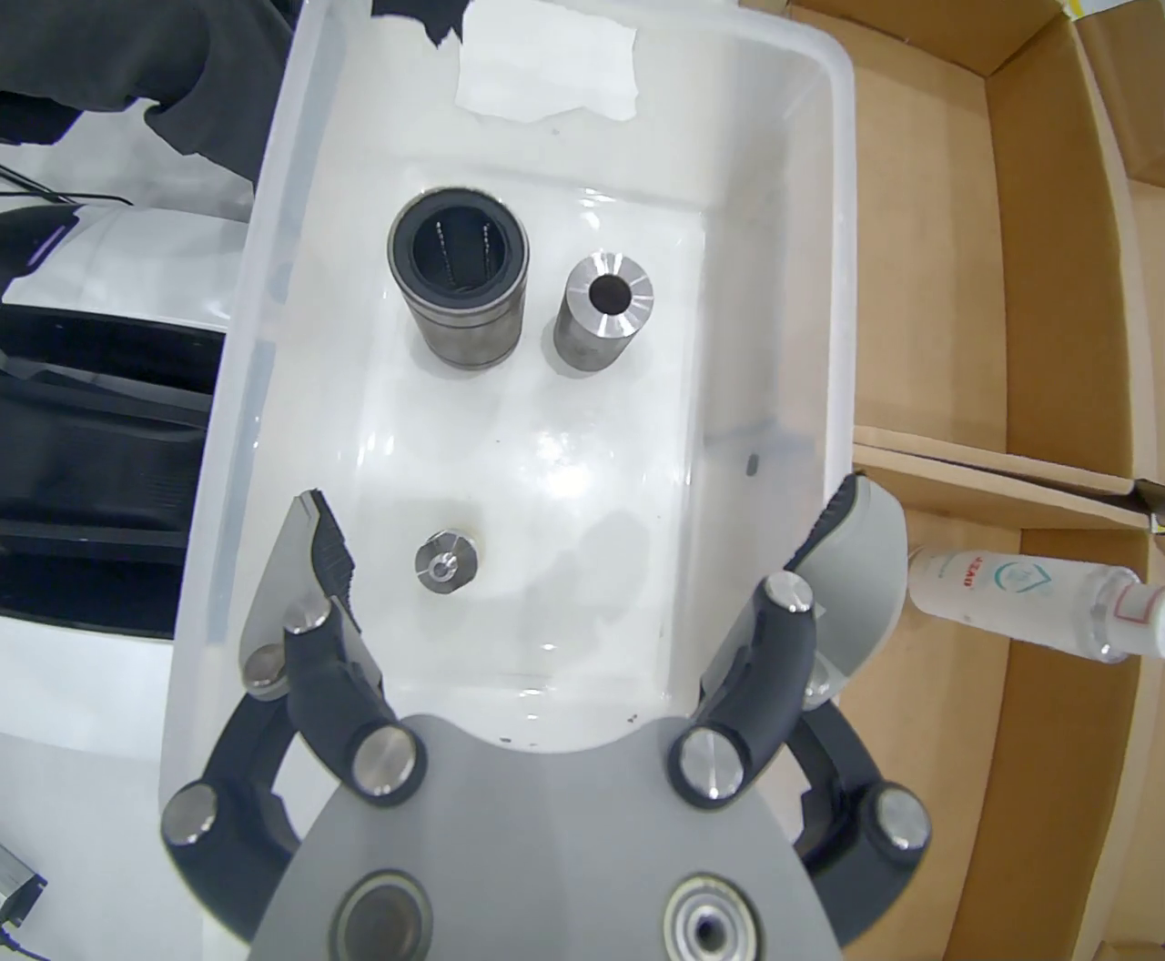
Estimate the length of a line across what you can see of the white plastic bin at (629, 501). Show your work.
Physical size: about 19.4 cm
Opposite edges: (219, 388), (851, 421)
Size in the image = sqrt((851 - 219)^2 + (421 - 388)^2) = 633 px
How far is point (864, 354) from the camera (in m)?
0.252
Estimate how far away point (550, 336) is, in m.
0.234
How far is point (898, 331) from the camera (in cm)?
25.6
